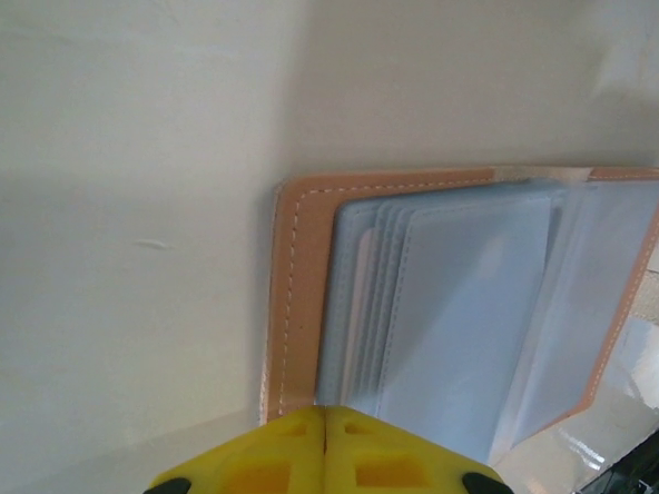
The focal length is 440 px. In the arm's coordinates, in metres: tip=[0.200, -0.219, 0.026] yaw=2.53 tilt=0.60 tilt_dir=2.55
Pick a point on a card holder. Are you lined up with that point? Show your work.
Card holder: at (296, 289)
Where the gripper would land if lowered straight down: (299, 399)
Gap right in the picture ≈ -0.002 m
Gap up in the picture ≈ 0.032 m
Picture right, in the arm's axes = (cos(yaw), sin(yaw)) = (cos(2.53), sin(2.53)) = (-0.819, 0.574)
Picture up, in the arm's axes = (-sin(yaw), cos(yaw)) = (-0.574, -0.819)
Move = gap right × picture right + gap up × picture up = -0.002 × (-0.819, 0.574) + 0.032 × (-0.574, -0.819) = (-0.017, -0.027) m
Goal = tip + move = (0.200, -0.219) + (-0.017, -0.027) = (0.183, -0.246) m
Length of the move = √((-0.017)² + (-0.027)²) = 0.032 m
Lined up (within 0.02 m)? 0.032 ≥ 0.02, so no
